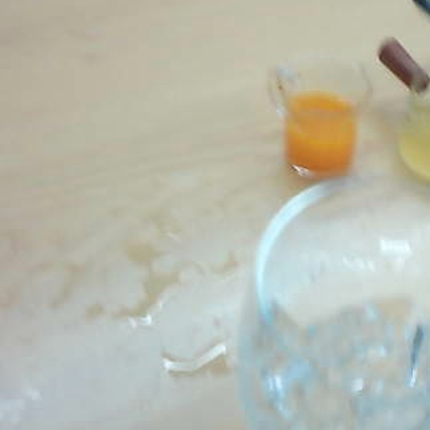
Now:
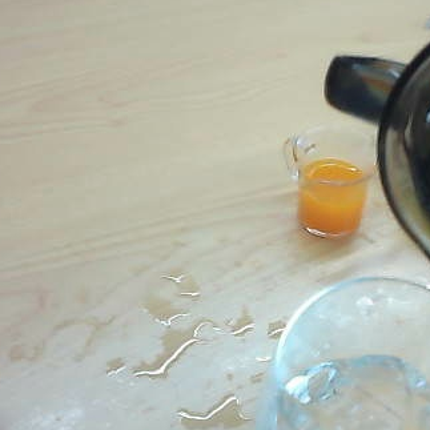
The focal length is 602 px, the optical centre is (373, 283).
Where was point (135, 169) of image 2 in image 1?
[110, 105]
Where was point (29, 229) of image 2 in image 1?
out of view
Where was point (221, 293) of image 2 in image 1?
[206, 236]
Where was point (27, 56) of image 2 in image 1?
out of view
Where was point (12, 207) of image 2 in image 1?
out of view
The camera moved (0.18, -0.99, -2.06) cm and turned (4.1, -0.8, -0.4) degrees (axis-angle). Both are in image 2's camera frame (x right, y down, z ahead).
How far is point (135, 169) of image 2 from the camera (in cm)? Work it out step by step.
Match in image 1: (110, 105)
Lens distortion: small
Corrected for the turn = (110, 105) rotated by (-4.1, 0.8, 0.4) degrees = (126, 150)
Shift in y = 150 - 169 = -19 px
Pixels from centre = 150 - 283 = -133 px
Depth = (focal length * move down - pixels from centre * move ahead) / shift = (602 * (-0.99) - (-133) * (-2.06)) / (-19) = (-595.98 - 273.98) / (-19) = -869.96 / (-19) = 45.8 cm
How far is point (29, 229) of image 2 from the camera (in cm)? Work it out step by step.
Match in image 1: out of view, so can't triangulate
Estimated depth ≈ 41.8 cm
